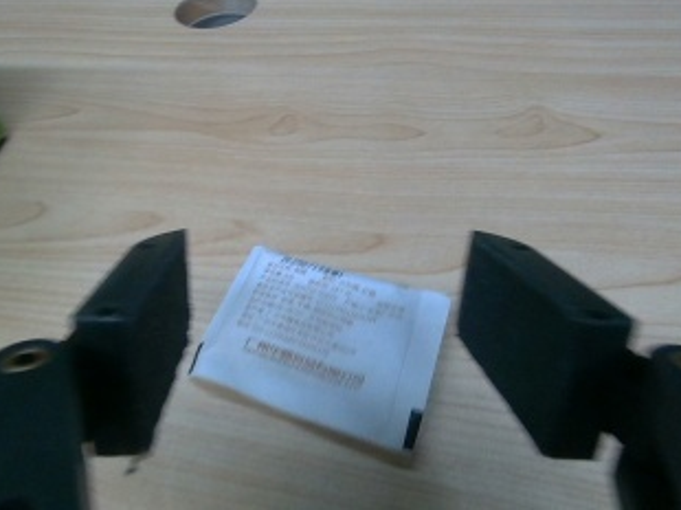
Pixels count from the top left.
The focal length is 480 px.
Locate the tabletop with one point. (493, 124)
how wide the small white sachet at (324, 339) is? 4.6 cm.
